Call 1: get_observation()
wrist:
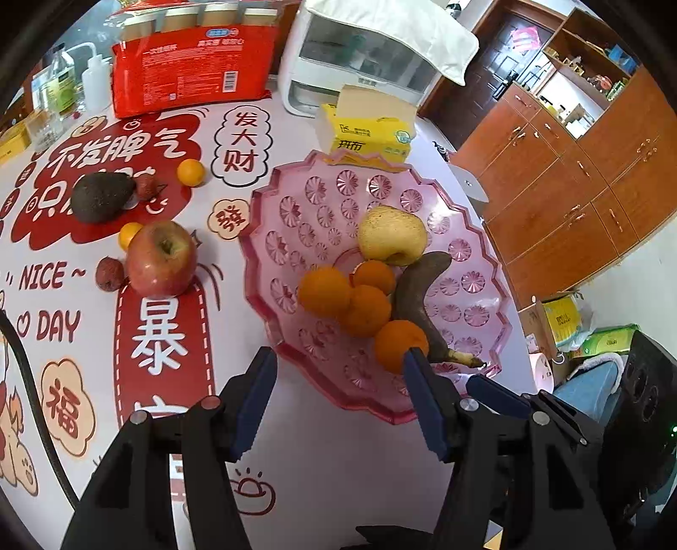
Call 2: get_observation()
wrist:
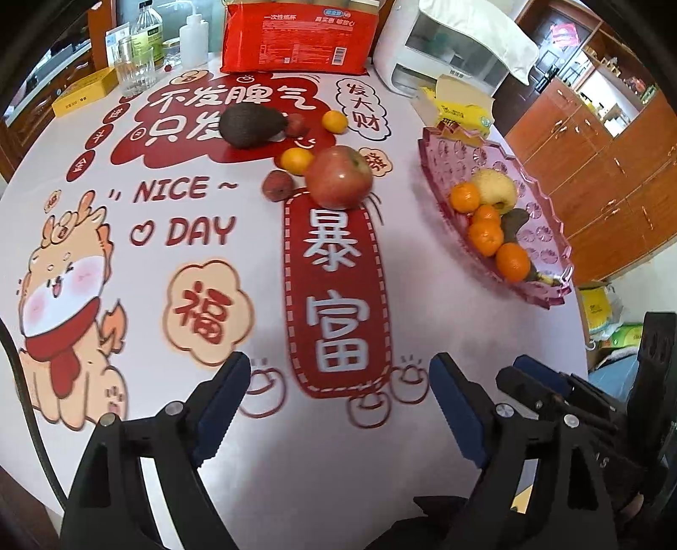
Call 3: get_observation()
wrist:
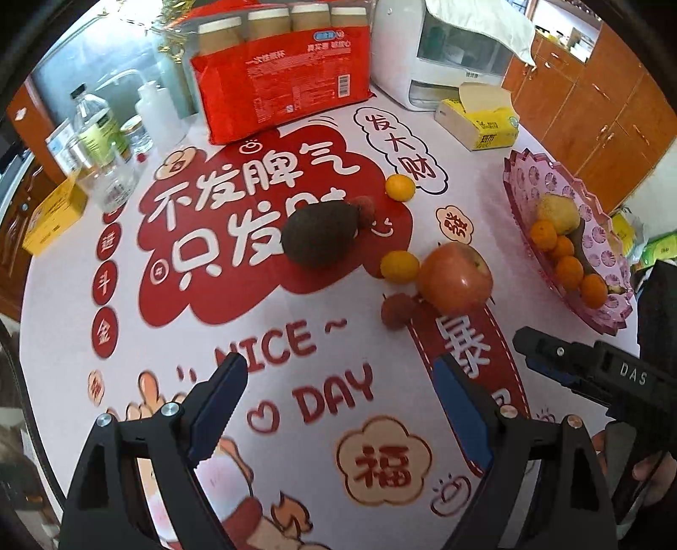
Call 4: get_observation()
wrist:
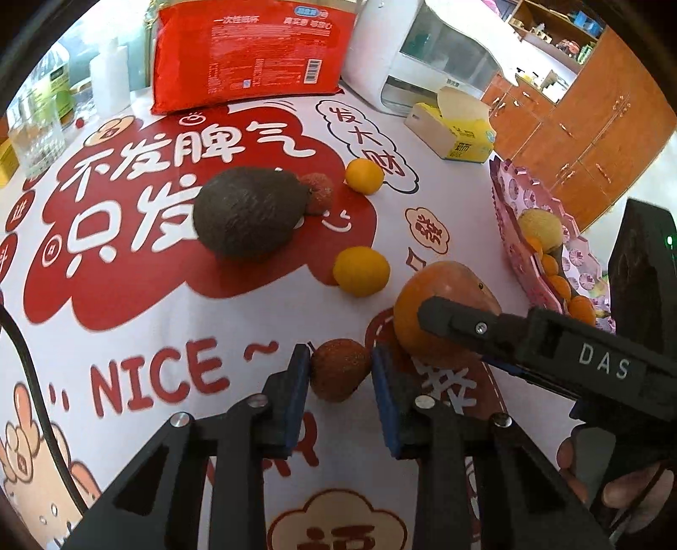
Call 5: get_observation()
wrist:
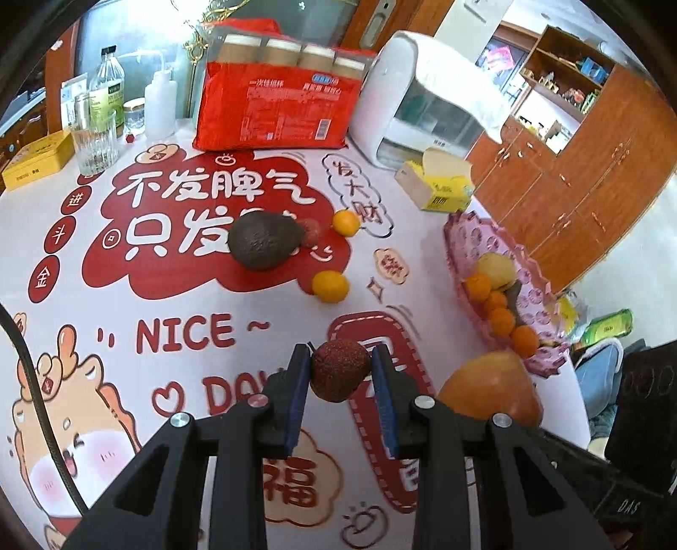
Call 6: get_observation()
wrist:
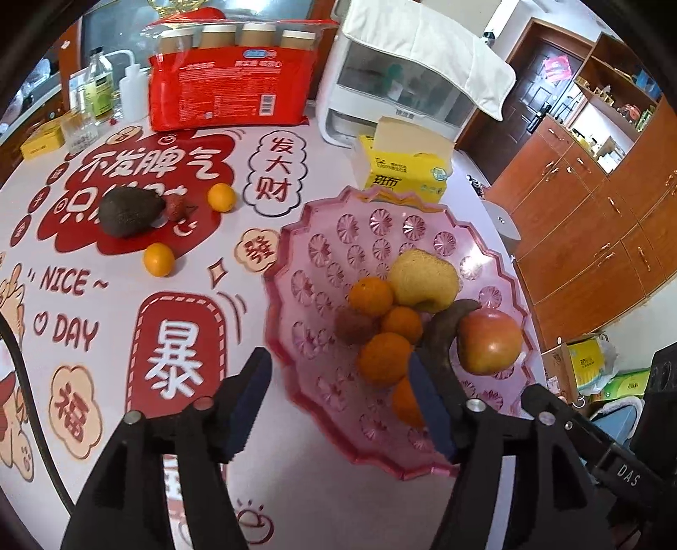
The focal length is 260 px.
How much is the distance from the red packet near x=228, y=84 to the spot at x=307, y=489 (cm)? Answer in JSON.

{"estimate_cm": 52.4}

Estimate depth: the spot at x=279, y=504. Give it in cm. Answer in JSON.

{"estimate_cm": 14.3}

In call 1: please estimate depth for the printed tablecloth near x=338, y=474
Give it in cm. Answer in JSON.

{"estimate_cm": 17.6}

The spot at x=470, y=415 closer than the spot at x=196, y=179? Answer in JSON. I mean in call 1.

{"estimate": true}

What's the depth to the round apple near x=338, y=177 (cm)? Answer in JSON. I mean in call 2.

{"estimate_cm": 22.5}

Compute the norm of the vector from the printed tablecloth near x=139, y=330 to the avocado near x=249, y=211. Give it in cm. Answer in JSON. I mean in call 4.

{"estimate_cm": 9.7}

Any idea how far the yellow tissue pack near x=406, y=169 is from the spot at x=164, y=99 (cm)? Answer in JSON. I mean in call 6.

{"estimate_cm": 40.7}

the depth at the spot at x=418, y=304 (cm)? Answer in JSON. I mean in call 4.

{"estimate_cm": 14.0}

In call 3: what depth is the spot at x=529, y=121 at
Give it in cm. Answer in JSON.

{"estimate_cm": 122.6}

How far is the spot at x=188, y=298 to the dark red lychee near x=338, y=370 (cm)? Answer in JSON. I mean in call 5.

{"estimate_cm": 17.2}

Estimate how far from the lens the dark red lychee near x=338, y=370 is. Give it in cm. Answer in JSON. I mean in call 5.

{"estimate_cm": 11.1}

